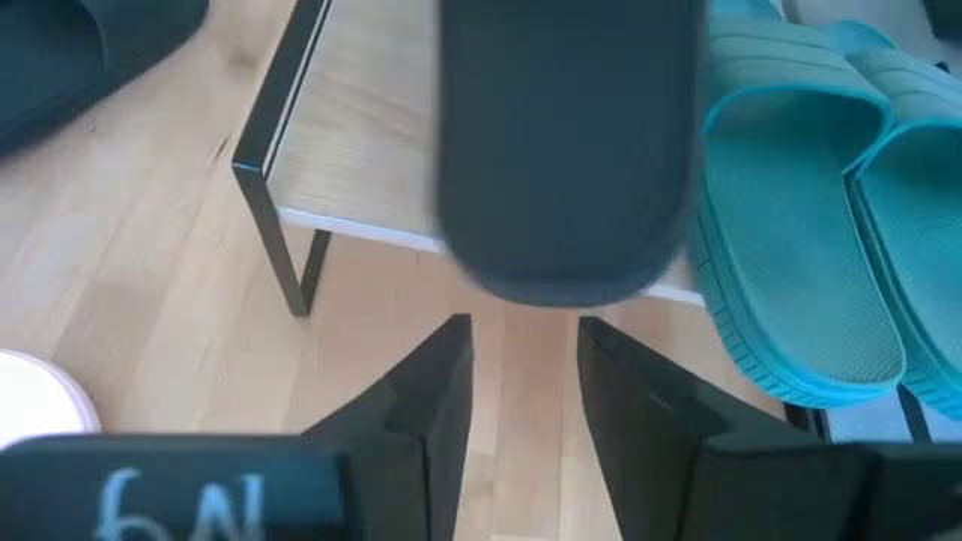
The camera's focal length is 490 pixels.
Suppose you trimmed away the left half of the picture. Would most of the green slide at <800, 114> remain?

yes

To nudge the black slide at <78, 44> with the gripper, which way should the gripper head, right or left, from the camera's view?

left

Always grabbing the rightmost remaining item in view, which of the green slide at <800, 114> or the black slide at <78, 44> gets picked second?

the black slide

